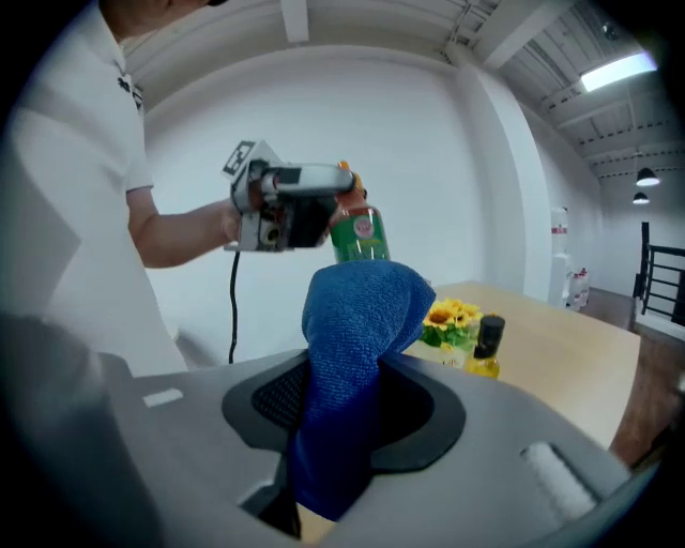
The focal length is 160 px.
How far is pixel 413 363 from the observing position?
0.256ft

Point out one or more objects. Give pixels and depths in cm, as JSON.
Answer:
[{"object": "cloth", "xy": [350, 358], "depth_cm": 8.3}]

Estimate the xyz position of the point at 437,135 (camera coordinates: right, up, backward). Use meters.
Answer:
(0.634, 0.928, -0.814)

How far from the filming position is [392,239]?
2.906ft

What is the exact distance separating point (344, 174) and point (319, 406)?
0.582ft

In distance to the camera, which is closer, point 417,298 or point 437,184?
point 417,298

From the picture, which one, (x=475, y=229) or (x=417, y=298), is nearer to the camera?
(x=417, y=298)

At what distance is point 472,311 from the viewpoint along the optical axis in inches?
11.45

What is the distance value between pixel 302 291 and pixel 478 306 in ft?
2.761

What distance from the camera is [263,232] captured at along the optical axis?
0.175 meters

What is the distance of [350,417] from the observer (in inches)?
3.00

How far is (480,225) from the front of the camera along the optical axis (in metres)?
0.929

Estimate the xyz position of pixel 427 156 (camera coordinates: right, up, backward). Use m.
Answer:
(0.530, 0.730, -0.833)

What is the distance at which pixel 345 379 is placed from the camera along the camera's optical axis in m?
0.080

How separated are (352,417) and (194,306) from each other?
111.6cm

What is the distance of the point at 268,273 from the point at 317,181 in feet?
2.414

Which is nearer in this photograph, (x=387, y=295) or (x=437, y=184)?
(x=387, y=295)

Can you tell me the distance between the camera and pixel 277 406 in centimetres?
6.4
